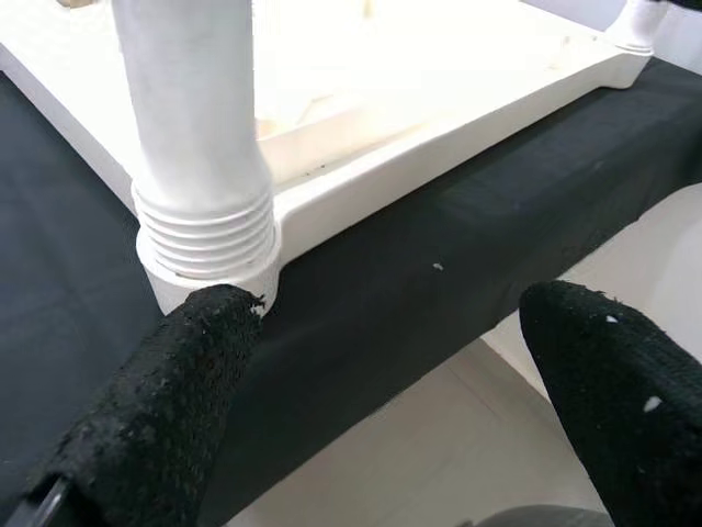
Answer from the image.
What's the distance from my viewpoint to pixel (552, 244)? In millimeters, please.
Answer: Around 304 millimeters.
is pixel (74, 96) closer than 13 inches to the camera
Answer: yes
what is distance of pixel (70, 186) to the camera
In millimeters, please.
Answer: 223 millimeters.
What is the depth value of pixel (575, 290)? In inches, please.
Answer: Looks like 3.5 inches.
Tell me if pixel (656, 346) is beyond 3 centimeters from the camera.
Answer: yes
